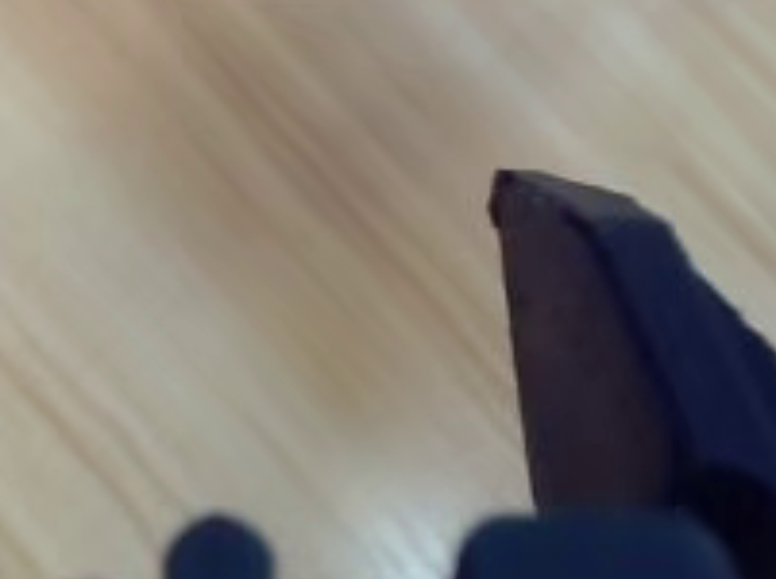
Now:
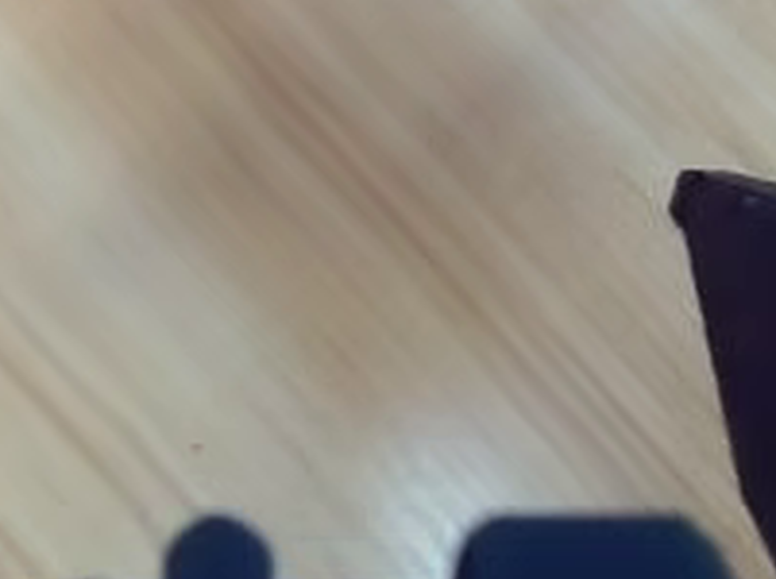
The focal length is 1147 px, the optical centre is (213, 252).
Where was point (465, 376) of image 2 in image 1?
[435, 383]
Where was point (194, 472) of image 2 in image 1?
[187, 479]
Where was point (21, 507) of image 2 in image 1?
[23, 509]
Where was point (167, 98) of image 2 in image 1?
[161, 121]
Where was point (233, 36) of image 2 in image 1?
[223, 65]
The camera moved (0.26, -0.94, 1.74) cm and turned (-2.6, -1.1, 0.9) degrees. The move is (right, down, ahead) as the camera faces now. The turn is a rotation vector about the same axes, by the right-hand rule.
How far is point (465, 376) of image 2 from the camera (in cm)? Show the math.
Match in image 1: (435, 383)
Lens distortion: small
Without the rotation = (435, 383) rotated by (2.6, 1.1, -0.9) degrees = (459, 327)
Parallax in y = 327 − 376 = -49 px
Pixels from centre = 327 − 252 = 75 px
Depth = (focal length × move down − pixels from centre × move ahead) ÷ parallax = (1147 × (-0.94) − 75 × 1.74) ÷ (-49) = (-1078.18 − 130.5) ÷ (-49) = -1208.68 ÷ (-49) = 24.7 cm
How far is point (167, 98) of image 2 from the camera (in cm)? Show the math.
Match in image 1: (161, 121)
Lens distortion: small
Without the rotation = (161, 121) rotated by (2.6, 1.1, -0.9) degrees = (180, 69)
Parallax in y = 69 − 98 = -29 px
Pixels from centre = 69 − 252 = -183 px
Depth = (focal length × move down − pixels from centre × move ahead) ÷ parallax = (1147 × (-0.94) − (-183) × 1.74) ÷ (-29) = (-1078.18 − (-318.42)) ÷ (-29) = -759.76 ÷ (-29) = 26.2 cm
